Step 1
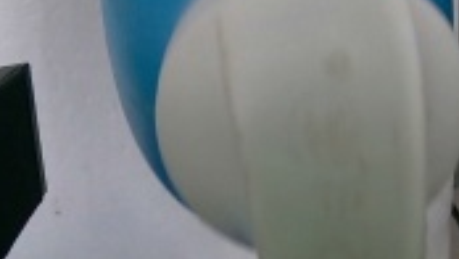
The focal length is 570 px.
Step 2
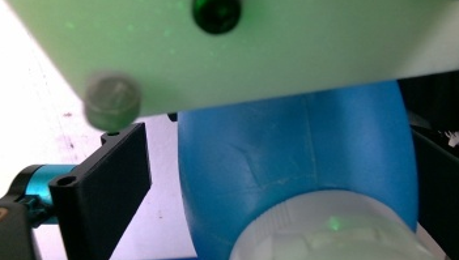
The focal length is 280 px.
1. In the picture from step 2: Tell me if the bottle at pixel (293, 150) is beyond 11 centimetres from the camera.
no
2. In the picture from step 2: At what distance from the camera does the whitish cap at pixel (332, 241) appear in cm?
About 5 centimetres.
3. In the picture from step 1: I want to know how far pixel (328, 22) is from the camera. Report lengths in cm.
It's about 8 centimetres away.
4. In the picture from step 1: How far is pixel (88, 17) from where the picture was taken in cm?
It's about 29 centimetres away.
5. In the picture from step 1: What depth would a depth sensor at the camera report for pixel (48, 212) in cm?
That's 33 centimetres.
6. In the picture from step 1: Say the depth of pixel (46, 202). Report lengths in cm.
It's about 33 centimetres away.
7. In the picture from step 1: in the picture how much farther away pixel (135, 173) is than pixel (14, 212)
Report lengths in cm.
Pixel (135, 173) sits 23 centimetres further back.
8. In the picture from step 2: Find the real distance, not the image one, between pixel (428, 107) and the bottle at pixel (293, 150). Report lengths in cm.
Roughly 34 centimetres in a straight line.
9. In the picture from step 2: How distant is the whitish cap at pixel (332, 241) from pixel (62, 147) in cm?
I get 30 centimetres.
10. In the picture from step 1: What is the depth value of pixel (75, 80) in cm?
Looks like 30 centimetres.
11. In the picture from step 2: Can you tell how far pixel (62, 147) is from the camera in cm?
It's roughly 29 centimetres from the lens.
